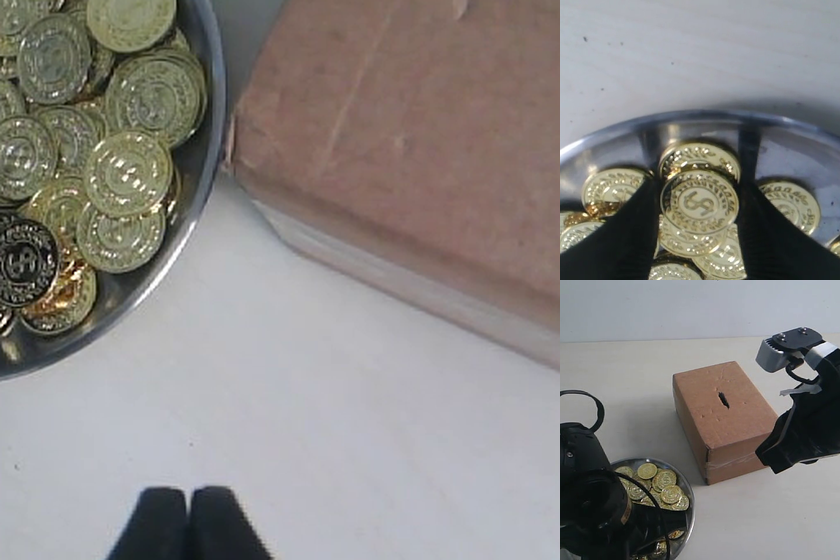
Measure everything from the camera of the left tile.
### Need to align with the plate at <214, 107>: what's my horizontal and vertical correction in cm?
Right by 1.2cm; up by 4.6cm

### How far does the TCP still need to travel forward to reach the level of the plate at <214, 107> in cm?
17.1cm

